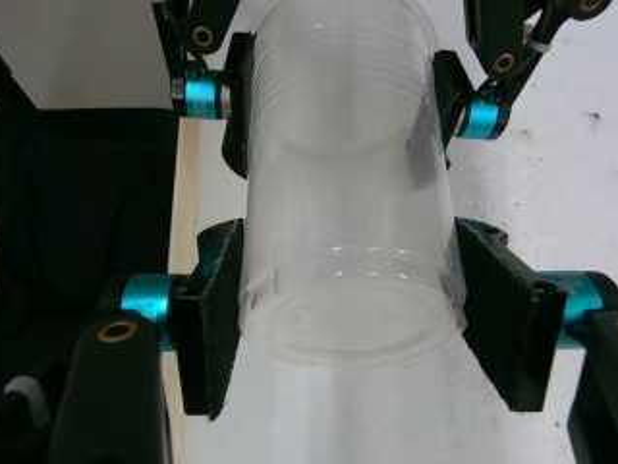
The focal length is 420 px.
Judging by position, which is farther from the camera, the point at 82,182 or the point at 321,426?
the point at 82,182

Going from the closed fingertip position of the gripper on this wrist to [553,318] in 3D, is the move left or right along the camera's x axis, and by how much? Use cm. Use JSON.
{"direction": "right", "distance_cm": 3.4}

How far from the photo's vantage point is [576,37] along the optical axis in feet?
0.969

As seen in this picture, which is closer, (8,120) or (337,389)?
(337,389)

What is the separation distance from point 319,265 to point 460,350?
7.35 inches

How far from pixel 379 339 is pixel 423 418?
16.0 centimetres

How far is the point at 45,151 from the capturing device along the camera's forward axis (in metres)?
0.402

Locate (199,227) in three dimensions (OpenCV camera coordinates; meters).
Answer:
(-0.065, -0.003, 0.250)

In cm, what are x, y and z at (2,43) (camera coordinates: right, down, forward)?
(-70.9, -43.6, 95.3)

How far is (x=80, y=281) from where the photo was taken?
1.275ft

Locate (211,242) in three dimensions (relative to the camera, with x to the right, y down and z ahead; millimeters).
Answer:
(-21, 2, 90)

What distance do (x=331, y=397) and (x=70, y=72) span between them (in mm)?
1004

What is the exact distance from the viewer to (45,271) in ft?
1.254

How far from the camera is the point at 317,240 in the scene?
77mm

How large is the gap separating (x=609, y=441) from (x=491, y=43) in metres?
0.096

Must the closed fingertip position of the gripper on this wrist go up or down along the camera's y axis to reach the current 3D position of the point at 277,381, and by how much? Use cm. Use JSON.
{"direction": "down", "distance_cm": 7.4}

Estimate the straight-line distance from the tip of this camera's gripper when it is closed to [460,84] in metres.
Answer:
0.067

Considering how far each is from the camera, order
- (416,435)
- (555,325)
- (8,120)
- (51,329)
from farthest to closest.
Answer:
1. (8,120)
2. (51,329)
3. (416,435)
4. (555,325)

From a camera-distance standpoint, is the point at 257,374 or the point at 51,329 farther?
the point at 51,329

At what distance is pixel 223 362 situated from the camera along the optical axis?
0.081 m

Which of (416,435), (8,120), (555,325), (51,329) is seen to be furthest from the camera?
(8,120)

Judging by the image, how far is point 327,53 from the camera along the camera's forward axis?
92mm

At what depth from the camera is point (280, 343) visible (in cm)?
8.8

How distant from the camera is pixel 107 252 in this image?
39.0cm

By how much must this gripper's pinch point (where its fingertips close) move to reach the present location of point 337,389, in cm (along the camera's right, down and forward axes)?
(0.8, 7.8, 11.2)

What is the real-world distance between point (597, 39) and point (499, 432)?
272 millimetres

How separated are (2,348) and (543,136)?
1.487ft
